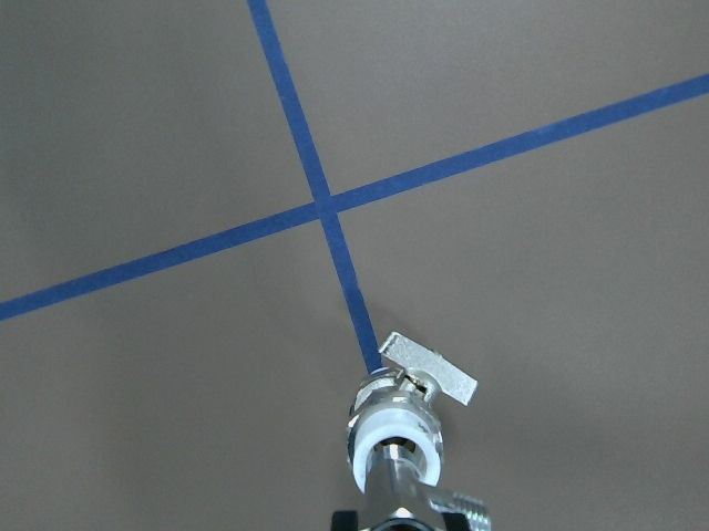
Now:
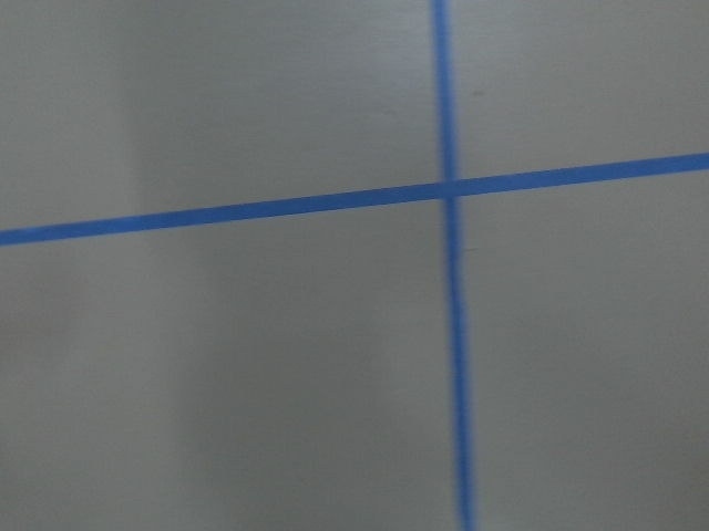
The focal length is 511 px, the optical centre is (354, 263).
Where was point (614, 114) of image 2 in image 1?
out of view
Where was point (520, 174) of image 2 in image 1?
out of view
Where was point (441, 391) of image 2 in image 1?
out of view
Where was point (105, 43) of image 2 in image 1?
out of view
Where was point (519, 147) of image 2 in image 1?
out of view
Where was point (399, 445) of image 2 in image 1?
out of view
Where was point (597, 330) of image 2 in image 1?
out of view
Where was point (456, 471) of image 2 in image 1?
out of view
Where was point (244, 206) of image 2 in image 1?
[646, 94]
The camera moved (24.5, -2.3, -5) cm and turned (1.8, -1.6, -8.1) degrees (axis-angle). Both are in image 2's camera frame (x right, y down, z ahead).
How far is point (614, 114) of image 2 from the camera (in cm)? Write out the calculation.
Match in image 1: out of view, so can't triangulate
Estimated depth ≈ 30.2 cm
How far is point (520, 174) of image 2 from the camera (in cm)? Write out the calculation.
Match in image 1: out of view, so can't triangulate
Estimated depth ≈ 30.7 cm
